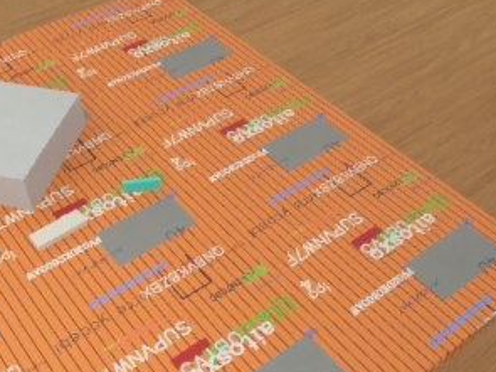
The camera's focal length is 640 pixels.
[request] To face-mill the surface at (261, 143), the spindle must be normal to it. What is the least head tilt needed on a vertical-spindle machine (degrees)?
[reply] 0 degrees.
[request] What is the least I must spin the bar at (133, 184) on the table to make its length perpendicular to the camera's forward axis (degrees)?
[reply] 11 degrees.
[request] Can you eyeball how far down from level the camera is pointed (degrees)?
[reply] 45 degrees.
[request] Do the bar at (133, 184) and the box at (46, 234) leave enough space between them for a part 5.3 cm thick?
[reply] Yes.
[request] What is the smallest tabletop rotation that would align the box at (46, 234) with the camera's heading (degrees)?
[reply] 46 degrees.
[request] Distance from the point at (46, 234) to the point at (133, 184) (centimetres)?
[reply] 17.5 cm.
